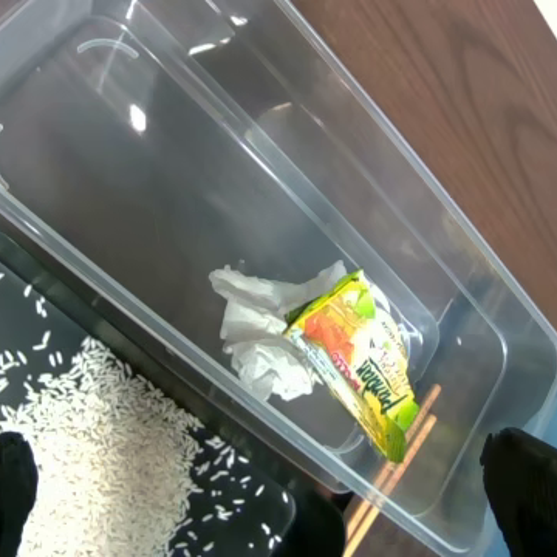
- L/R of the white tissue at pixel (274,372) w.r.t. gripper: Right
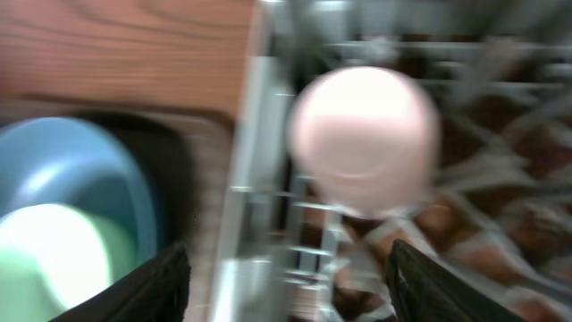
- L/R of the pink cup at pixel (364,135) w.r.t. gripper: Right
